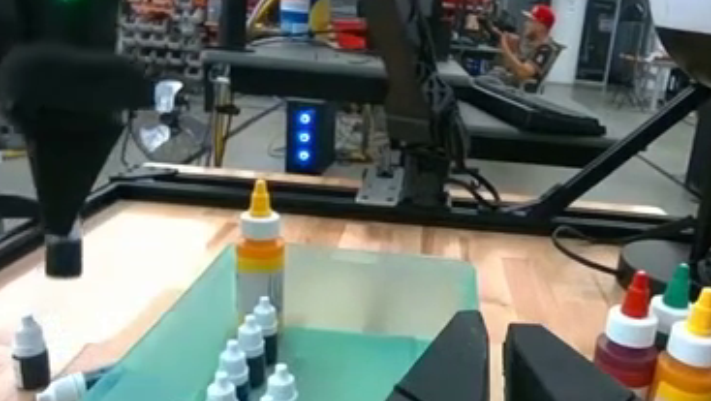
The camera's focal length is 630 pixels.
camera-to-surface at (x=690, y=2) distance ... 24.4 in
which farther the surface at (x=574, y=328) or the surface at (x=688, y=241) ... The surface at (x=688, y=241)
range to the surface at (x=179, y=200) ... 37.8 in
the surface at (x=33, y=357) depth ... 18.6 in
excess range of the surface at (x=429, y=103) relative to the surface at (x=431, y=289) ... 6.5 in
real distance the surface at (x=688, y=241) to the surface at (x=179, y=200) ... 30.3 in
